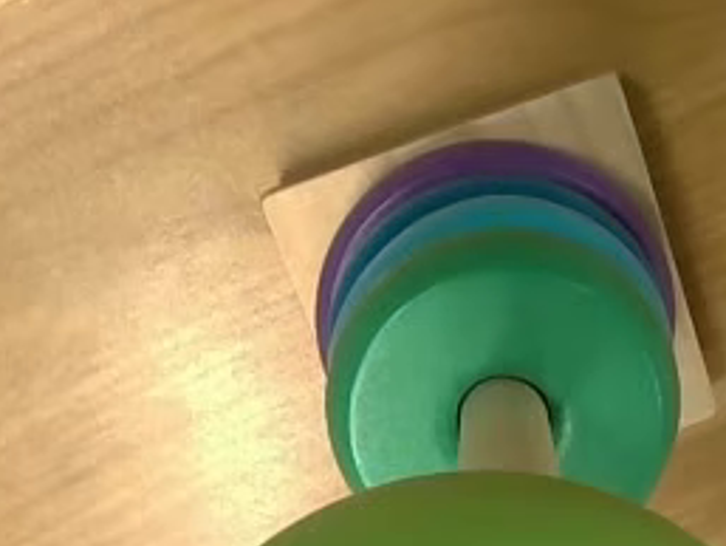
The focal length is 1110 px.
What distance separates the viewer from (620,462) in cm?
18.2

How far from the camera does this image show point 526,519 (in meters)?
0.09

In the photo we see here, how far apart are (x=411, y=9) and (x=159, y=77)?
0.199 feet

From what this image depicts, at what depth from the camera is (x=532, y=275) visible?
0.18 m

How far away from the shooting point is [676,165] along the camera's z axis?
0.26 meters

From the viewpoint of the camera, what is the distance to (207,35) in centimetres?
26.6

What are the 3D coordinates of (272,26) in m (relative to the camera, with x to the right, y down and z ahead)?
(-0.020, -0.056, 0.264)

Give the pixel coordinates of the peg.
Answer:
(507, 434)

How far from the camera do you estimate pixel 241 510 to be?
290 mm

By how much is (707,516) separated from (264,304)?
128mm

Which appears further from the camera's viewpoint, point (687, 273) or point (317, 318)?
point (687, 273)

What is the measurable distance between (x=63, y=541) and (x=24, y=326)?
5.9 centimetres

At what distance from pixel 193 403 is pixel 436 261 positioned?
0.12 meters

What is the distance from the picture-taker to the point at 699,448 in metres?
0.28

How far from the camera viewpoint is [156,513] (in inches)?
11.52

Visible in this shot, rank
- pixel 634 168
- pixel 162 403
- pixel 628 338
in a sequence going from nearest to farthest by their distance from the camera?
pixel 628 338, pixel 634 168, pixel 162 403

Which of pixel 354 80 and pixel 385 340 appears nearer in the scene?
pixel 385 340

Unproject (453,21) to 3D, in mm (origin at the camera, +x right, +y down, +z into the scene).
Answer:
(21, -57, 260)
